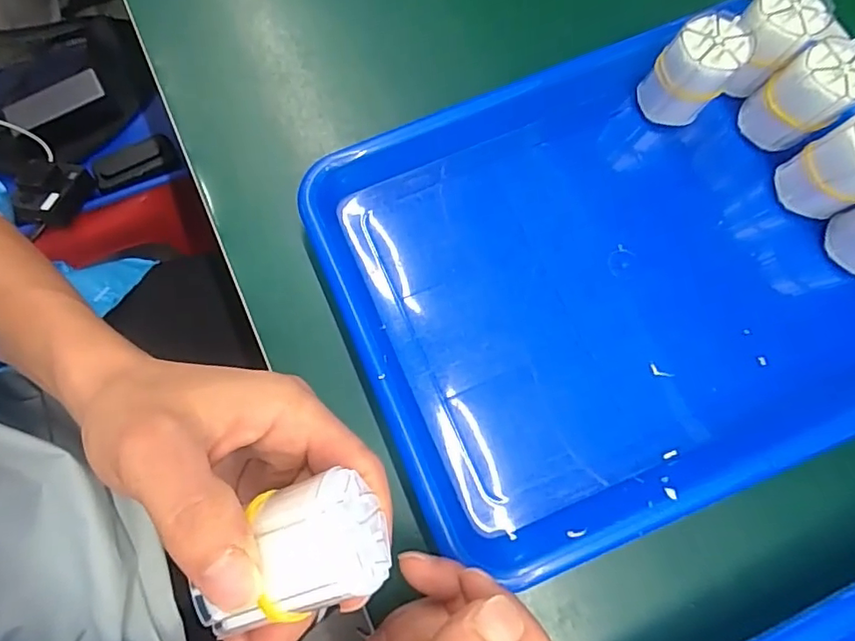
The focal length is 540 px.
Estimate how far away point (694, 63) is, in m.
0.300
